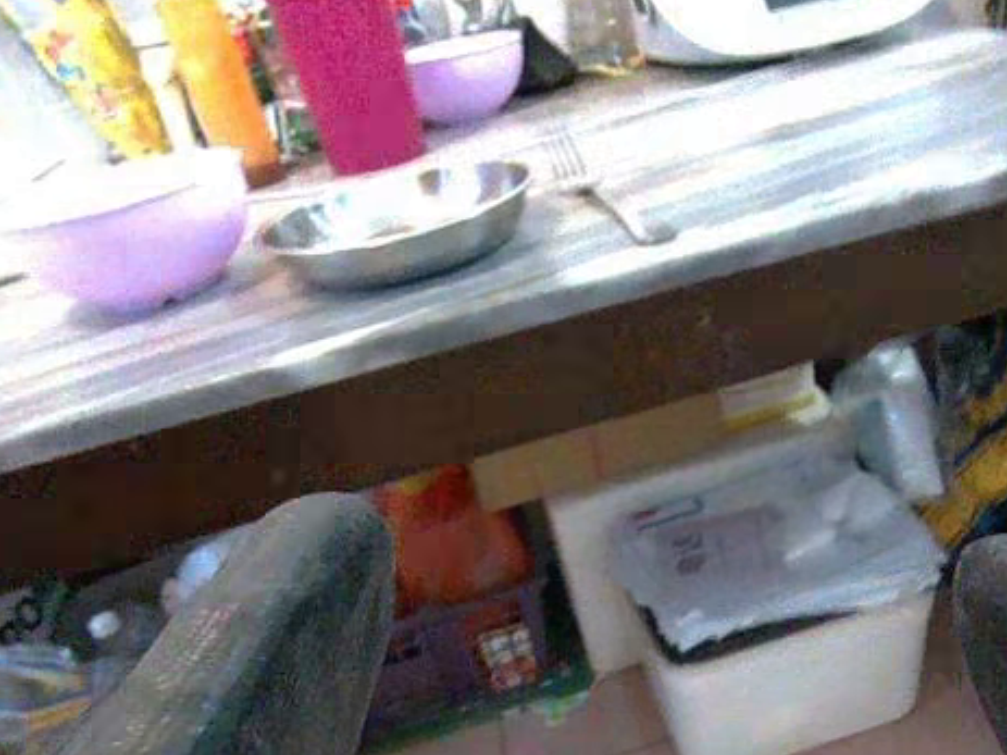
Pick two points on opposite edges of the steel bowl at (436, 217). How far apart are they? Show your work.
Actual size ≈ 13.3 cm
Endpoints: (274, 258), (526, 195)
Apparent size = √((526 - 274)² + (258 - 195)²) = 260 px
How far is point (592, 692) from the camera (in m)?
1.175
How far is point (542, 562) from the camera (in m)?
1.103
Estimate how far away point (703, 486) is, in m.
1.034
